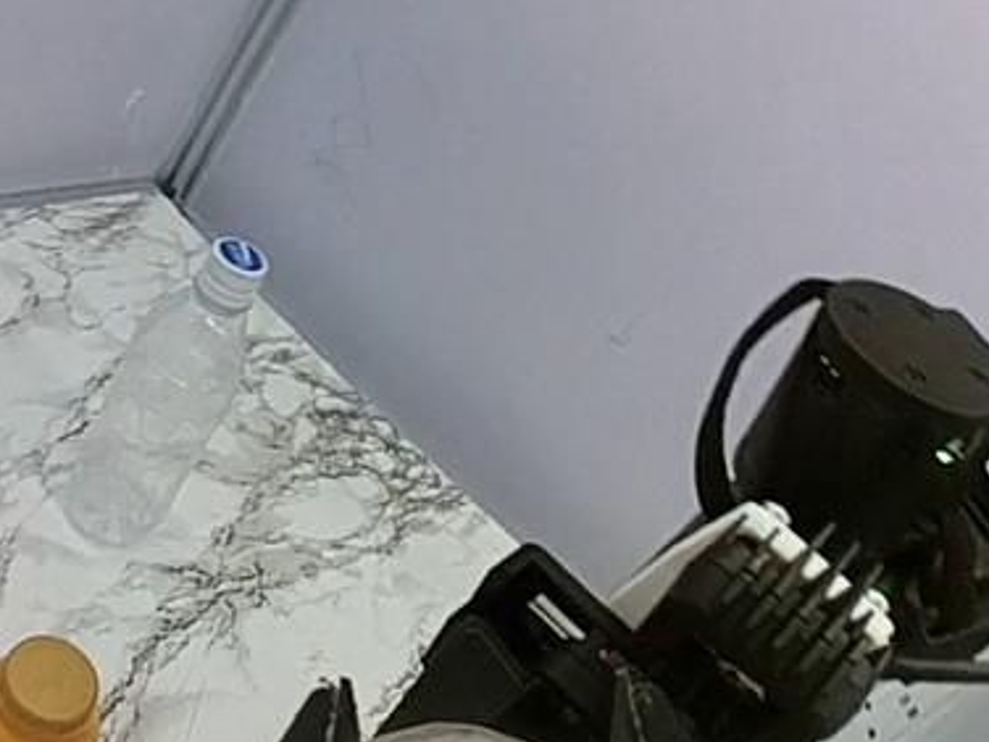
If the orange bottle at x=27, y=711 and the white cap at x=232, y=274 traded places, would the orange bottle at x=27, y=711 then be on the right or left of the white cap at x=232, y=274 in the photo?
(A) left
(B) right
B
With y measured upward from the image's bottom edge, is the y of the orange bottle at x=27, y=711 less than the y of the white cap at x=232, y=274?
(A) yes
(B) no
A
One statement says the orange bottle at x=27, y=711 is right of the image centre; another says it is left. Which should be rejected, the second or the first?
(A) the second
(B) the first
B
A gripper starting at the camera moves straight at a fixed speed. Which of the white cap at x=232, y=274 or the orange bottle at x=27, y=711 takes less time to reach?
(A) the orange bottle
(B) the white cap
A
